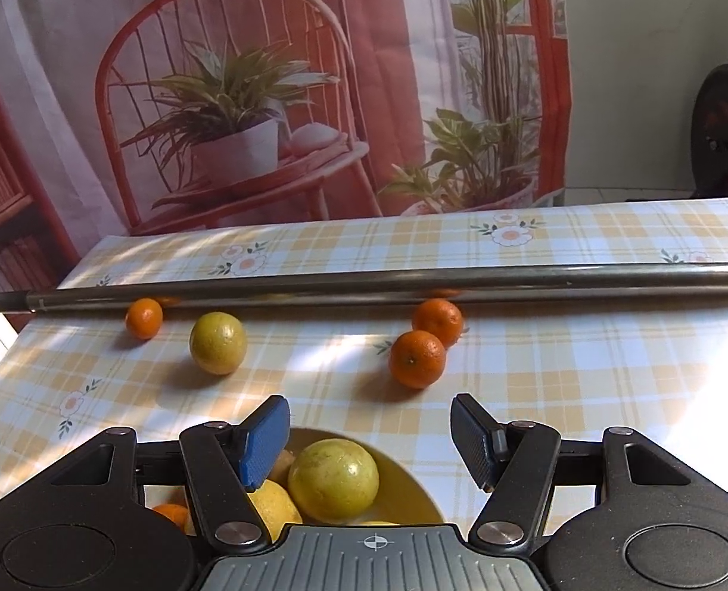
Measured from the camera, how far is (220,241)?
1.690 feet

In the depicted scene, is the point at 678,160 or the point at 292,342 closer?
the point at 292,342

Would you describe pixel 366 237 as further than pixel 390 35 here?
No

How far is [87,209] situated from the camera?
23.97 inches

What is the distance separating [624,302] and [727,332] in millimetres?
95

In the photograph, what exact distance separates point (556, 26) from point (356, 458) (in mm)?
922

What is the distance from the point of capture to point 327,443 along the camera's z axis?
0.23 metres

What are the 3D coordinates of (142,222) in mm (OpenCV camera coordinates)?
(-368, -121, 670)

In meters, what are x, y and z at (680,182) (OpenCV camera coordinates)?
(1.055, -0.382, 1.176)

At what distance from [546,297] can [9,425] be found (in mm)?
520

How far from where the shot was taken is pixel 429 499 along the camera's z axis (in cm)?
20.5

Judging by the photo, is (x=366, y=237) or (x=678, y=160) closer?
(x=366, y=237)

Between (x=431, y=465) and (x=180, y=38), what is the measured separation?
2.065ft

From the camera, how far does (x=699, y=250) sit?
0.34 m

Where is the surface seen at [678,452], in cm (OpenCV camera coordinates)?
(19.2, 9.6, 20.9)

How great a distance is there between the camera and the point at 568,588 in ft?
0.15

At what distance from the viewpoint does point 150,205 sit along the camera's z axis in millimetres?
661

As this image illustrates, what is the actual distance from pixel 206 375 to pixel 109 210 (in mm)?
455

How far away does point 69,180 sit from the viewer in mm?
570

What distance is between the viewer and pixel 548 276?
1.037ft

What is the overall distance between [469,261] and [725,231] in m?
0.29

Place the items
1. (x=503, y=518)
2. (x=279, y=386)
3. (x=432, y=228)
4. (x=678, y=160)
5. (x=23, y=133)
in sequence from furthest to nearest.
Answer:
(x=678, y=160), (x=23, y=133), (x=432, y=228), (x=279, y=386), (x=503, y=518)

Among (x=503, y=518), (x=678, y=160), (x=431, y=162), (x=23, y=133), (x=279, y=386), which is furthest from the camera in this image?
(x=678, y=160)
